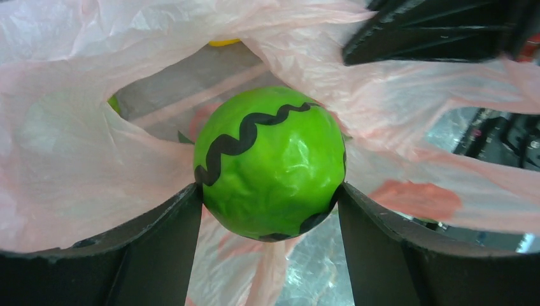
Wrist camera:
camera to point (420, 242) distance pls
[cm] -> Maybe 7.2 cm.
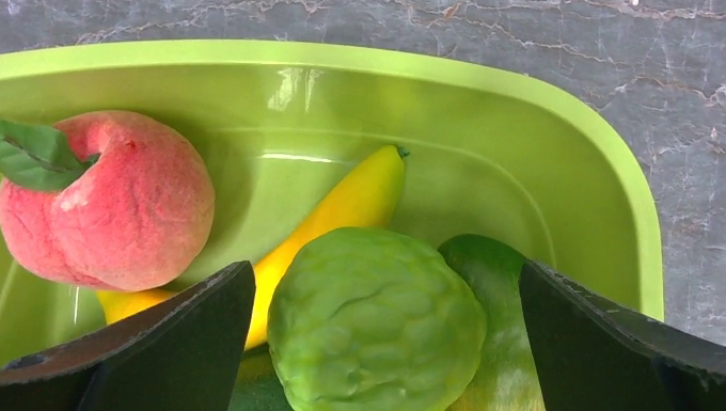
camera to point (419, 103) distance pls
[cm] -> Maybe 17.4 cm.
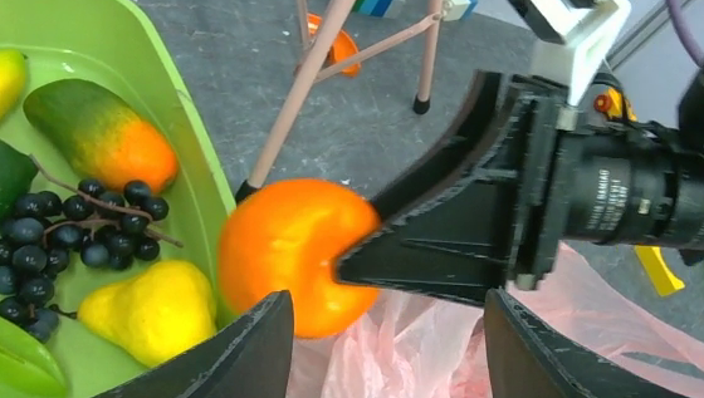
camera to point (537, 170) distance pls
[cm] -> Maybe 22.2 cm.
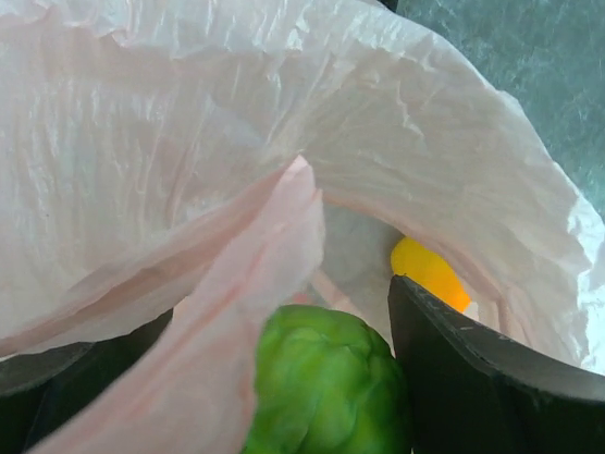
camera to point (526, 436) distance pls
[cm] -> Maybe 6.3 cm.
